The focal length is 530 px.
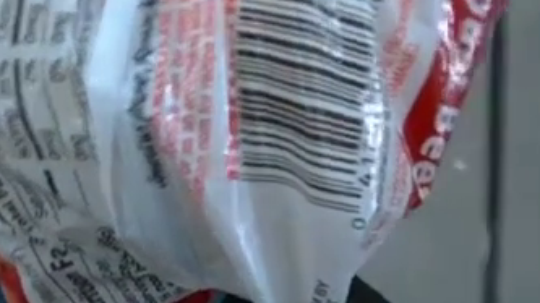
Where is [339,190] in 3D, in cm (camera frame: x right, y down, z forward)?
(1.1, 0.6, 8.2)

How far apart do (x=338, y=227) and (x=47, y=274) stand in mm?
60

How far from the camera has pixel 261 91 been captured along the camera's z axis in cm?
8.2

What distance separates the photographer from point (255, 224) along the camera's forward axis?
0.083m

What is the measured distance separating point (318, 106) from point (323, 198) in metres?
0.014

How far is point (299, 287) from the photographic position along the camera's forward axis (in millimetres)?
81

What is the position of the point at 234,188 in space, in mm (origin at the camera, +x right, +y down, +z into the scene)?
(-6, 6, 82)

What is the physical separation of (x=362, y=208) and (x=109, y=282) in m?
0.053

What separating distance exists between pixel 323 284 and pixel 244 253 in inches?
0.52

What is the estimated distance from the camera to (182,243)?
3.49 inches

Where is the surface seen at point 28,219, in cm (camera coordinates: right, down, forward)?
(-4.7, 1.3, 9.9)

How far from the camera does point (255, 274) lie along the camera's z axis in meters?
0.081

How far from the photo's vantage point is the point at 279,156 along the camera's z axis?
8.2 cm

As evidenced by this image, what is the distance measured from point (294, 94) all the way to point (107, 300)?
57 millimetres

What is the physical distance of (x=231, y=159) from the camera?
8.2 cm

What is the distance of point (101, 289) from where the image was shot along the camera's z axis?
0.102 metres

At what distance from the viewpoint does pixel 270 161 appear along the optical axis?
0.270 feet
